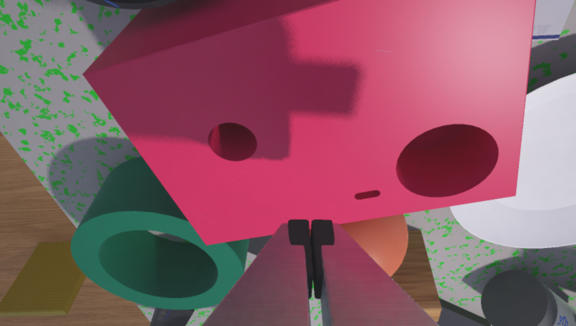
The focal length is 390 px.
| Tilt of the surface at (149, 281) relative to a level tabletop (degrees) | 90° |
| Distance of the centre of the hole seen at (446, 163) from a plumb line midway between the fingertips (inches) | 2 in |
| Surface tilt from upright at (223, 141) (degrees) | 0° |
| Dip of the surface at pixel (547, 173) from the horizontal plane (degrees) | 0° |
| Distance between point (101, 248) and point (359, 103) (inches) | 8 in |
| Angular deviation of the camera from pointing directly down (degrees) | 42° |
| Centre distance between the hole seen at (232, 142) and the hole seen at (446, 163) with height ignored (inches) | 3 in |
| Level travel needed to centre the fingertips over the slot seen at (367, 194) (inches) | 1 in |
